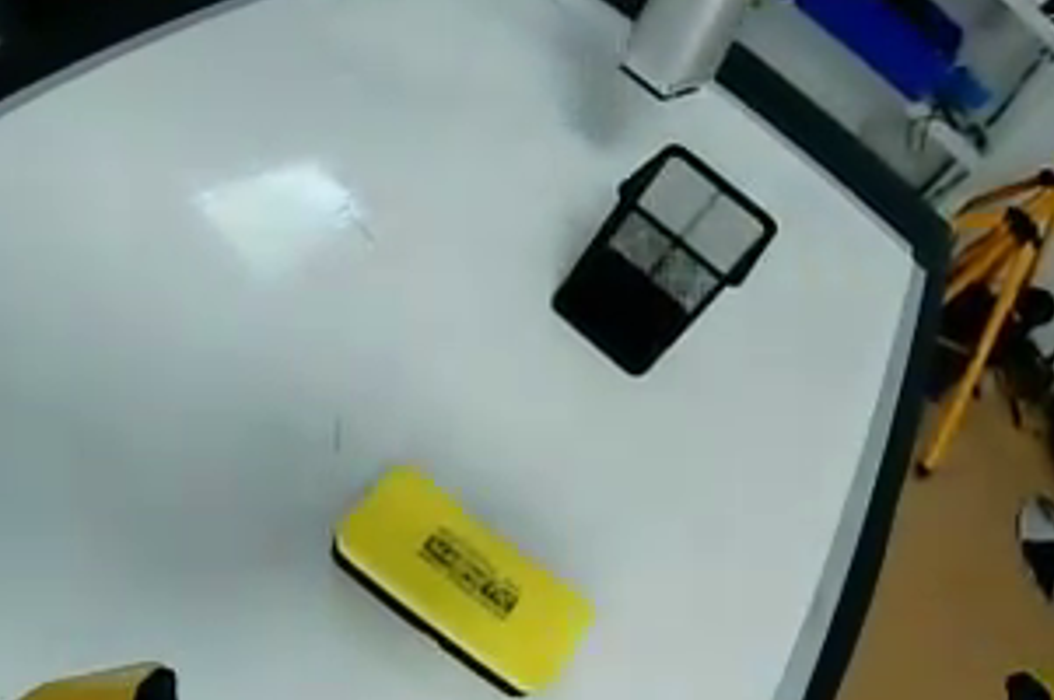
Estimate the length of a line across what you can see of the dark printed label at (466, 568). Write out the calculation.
Actual size ≈ 4.4 cm
Endpoints: (432, 537), (510, 608)
Size in the image = sqrt((510 - 432)^2 + (608 - 537)^2) = 105 px
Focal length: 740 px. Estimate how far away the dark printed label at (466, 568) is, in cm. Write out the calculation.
Distance from the camera = focal length * actual size / size in the image = 740 * 4.4 / 105 = 31.0 cm
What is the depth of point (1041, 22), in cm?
142.2
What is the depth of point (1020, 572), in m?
1.755
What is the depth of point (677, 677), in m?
0.337
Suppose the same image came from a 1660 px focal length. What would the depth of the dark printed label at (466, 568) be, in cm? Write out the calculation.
Distance from the camera = focal length * actual size / size in the image = 1660 * 4.4 / 105 = 69.6 cm
